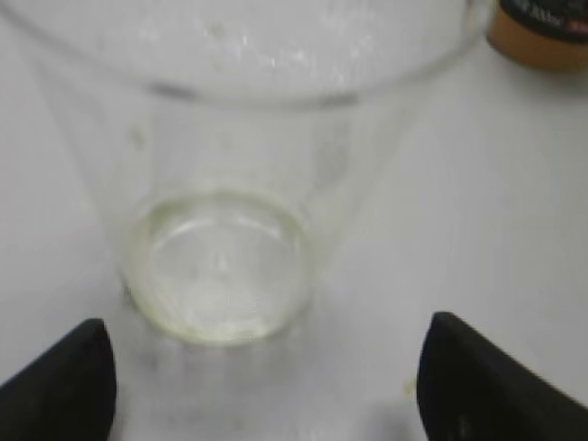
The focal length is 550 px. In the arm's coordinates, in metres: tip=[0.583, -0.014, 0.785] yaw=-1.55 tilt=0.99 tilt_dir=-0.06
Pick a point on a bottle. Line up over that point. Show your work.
Bottle: at (544, 34)
Spot straight below the gripper: (261, 391)
Error right in the picture ≈ 0.115 m
Error up in the picture ≈ 0.146 m
Picture right, in the arm's axes = (cos(yaw), sin(yaw)) = (cos(-1.55), sin(-1.55)) = (0.021, -1.000)
Picture up, in the arm's axes = (-sin(yaw), cos(yaw)) = (1.000, 0.021)
Move = error right · picture right + error up · picture up = 0.115 · (0.021, -1.000) + 0.146 · (1.000, 0.021) = (0.148, -0.112) m
Goal = tip + move = (0.583, -0.014) + (0.148, -0.112) = (0.731, -0.126) m
Length of the move = √(0.148² + (-0.112)²) = 0.186 m
Lined up before moving (within 0.02 m)? 0.186 ≥ 0.02, so no
